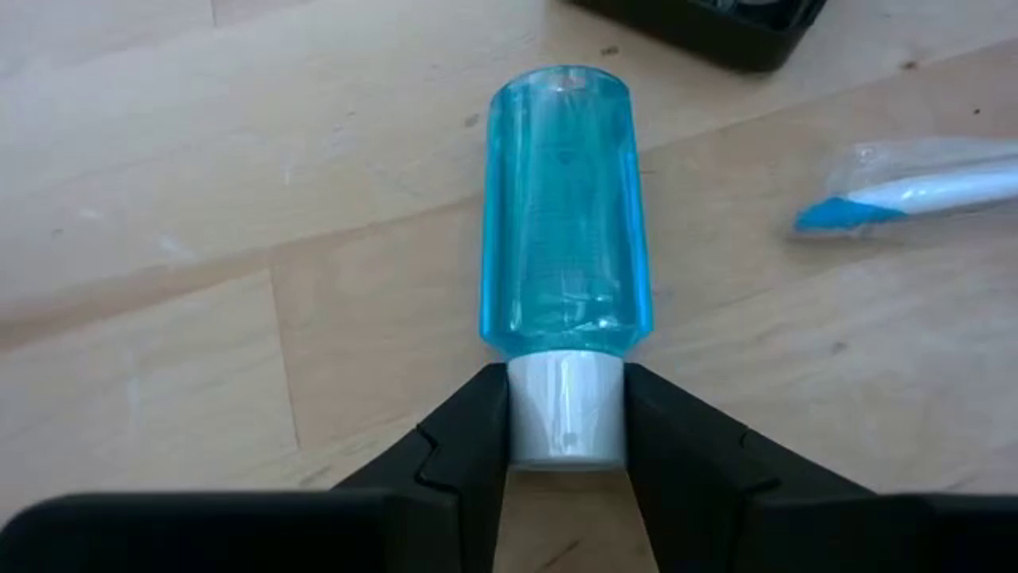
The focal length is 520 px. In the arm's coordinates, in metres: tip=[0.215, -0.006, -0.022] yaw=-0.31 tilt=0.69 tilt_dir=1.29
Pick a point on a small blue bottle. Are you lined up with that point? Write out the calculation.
Small blue bottle: at (560, 209)
Going straight down, the gripper lands at: (560, 381)
Gap right in the picture ≈ 0.000 m
Gap up in the picture ≈ 0.030 m
Picture right, in the arm's axes = (cos(yaw), sin(yaw)) = (cos(-0.31), sin(-0.31)) = (0.952, -0.305)
Picture up, in the arm's axes = (-sin(yaw), cos(yaw)) = (0.305, 0.952)
Move = gap right × picture right + gap up × picture up = 0.000 × (0.952, -0.305) + 0.030 × (0.305, 0.952) = (0.009, 0.029) m
Target = tip + move = (0.215, -0.006) + (0.009, 0.029) = (0.224, 0.023) m
Distance to move = √(0.009² + 0.029²) = 0.030 m
Lined up (within 0.02 m)? 0.030 ≥ 0.02, so no
